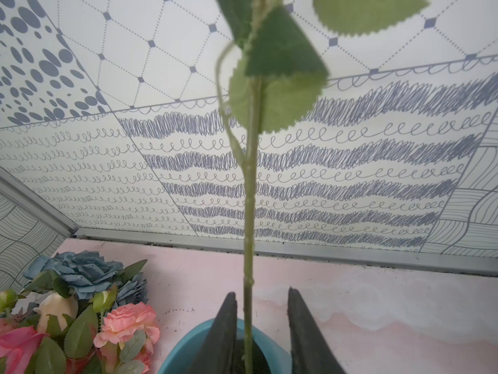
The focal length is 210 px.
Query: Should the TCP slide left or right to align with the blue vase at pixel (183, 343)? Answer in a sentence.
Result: Relative to the end effector, the blue vase at pixel (183, 343) falls on the left.
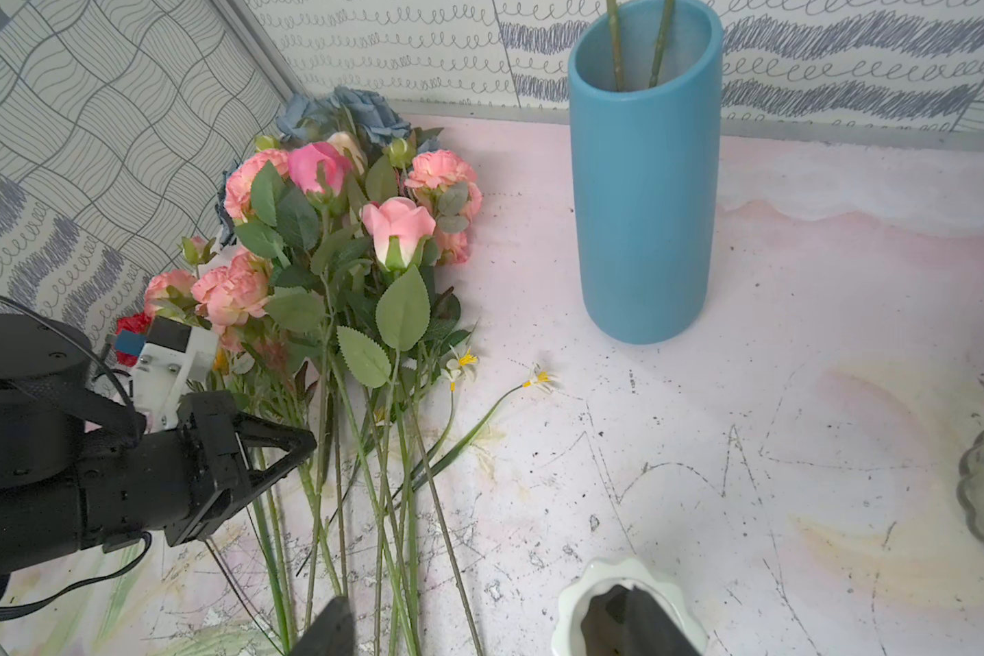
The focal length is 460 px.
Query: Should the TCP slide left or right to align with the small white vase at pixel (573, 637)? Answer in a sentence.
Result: Relative to the end effector, the small white vase at pixel (573, 637) falls on the right.
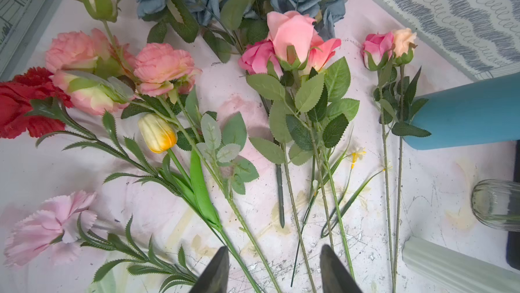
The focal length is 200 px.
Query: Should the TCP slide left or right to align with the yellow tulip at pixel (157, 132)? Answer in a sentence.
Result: Relative to the end effector, the yellow tulip at pixel (157, 132) falls on the left.
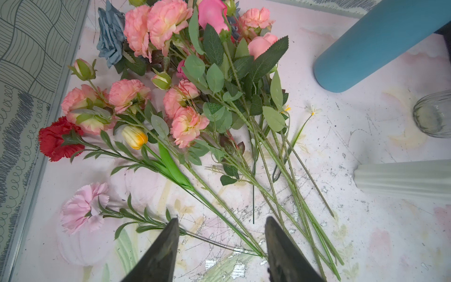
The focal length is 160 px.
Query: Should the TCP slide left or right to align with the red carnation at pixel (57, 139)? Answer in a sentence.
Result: Relative to the end effector, the red carnation at pixel (57, 139) falls on the left.
